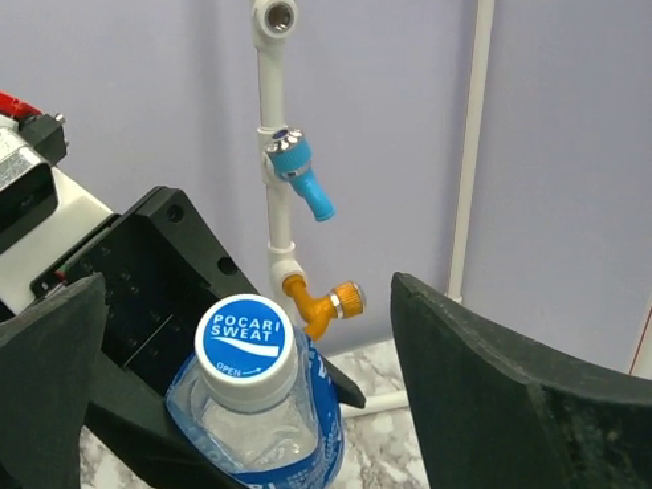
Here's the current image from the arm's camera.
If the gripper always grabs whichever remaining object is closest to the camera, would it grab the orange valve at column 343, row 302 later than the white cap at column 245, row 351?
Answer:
yes
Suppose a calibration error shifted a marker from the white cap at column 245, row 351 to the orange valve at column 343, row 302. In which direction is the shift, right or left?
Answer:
right
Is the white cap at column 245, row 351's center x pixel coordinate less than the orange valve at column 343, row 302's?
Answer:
yes
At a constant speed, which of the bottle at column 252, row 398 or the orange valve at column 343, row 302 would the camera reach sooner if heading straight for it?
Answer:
the bottle
